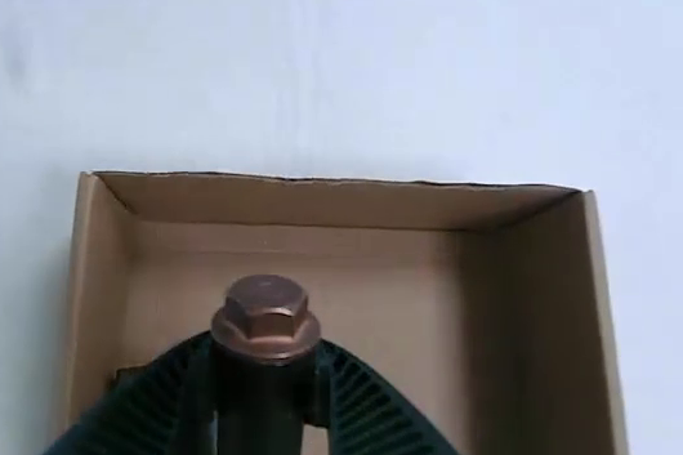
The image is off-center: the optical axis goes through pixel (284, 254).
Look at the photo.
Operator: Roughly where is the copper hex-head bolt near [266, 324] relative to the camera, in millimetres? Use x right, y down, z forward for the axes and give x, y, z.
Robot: (-4, 14, 114)
